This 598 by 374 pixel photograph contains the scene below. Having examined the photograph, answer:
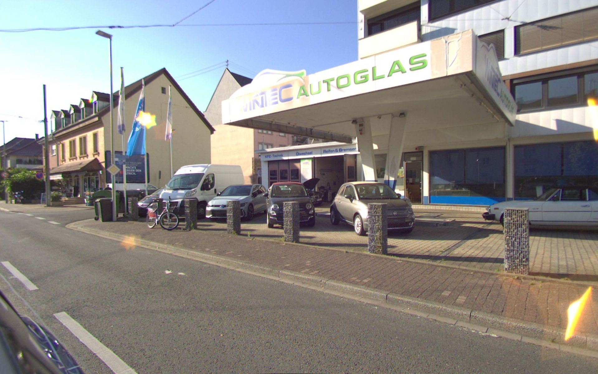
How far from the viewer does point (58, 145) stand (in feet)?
119

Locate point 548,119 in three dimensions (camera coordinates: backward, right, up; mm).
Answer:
(-12704, 10396, 2654)

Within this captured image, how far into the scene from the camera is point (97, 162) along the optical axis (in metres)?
28.4

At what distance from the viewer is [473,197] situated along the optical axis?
1510cm

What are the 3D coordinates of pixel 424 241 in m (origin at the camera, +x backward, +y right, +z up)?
(-7.68, 3.22, -1.32)

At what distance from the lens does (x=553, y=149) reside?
1324 centimetres

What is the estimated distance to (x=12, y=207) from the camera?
29.0m

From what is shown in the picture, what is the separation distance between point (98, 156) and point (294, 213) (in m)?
27.4

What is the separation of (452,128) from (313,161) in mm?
9590

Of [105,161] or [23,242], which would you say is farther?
[105,161]

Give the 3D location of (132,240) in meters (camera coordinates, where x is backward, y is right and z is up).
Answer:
(-9.39, -4.88, -1.61)

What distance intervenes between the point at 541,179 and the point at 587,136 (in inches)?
86.7

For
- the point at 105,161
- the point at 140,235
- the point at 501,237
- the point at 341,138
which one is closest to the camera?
the point at 501,237

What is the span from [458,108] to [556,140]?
555 centimetres

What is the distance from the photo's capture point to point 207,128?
35799 millimetres

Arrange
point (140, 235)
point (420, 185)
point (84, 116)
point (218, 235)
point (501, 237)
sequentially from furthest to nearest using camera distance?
point (84, 116), point (420, 185), point (140, 235), point (218, 235), point (501, 237)

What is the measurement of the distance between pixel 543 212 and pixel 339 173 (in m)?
17.4

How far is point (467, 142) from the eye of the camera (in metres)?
15.1

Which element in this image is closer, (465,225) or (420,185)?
(465,225)

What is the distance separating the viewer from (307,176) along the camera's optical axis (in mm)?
22343

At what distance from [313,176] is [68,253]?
16282 mm

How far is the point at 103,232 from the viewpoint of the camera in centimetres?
1111

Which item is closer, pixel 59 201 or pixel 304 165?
pixel 304 165
